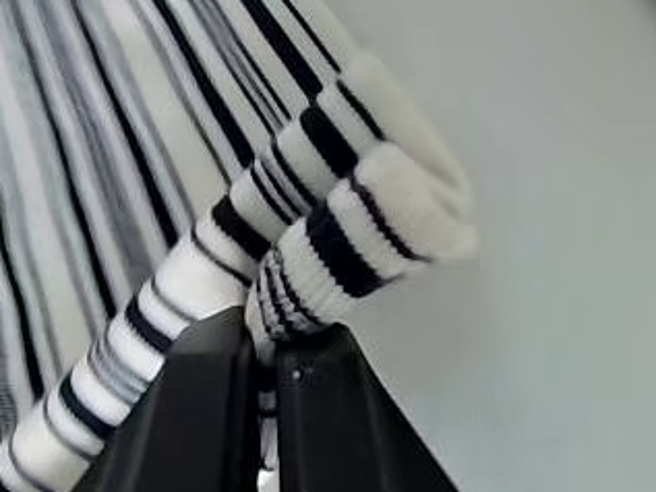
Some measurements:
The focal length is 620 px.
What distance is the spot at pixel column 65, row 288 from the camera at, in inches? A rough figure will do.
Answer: Estimated at 6 in.
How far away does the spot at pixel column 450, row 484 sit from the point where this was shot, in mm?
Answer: It's about 62 mm away.
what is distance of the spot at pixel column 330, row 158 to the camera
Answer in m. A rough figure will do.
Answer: It's 0.11 m away.
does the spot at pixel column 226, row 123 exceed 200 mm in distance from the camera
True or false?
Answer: False
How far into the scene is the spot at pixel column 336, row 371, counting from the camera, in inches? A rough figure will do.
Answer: The spot at pixel column 336, row 371 sits about 3 in away.
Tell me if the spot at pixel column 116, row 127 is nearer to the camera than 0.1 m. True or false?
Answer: False
